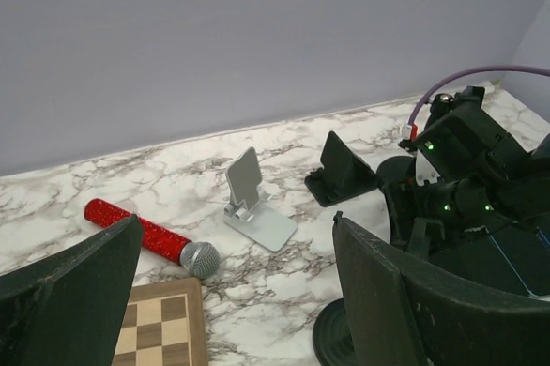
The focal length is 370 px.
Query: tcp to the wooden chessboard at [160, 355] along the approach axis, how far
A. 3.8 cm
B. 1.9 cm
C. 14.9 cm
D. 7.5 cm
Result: A.
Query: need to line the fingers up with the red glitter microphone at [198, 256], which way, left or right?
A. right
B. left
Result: B.
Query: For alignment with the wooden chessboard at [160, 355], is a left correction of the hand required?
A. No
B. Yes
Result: B.
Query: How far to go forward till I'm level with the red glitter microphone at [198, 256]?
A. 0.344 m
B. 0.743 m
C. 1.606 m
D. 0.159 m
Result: D.
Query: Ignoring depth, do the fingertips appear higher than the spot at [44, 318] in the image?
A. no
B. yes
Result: B.
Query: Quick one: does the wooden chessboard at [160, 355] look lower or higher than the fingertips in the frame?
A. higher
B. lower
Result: B.
